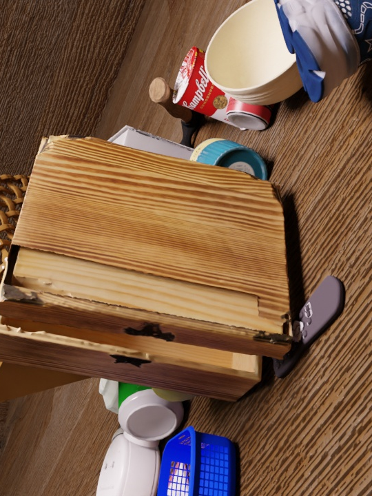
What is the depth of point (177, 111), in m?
1.058
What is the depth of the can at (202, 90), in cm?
93.9
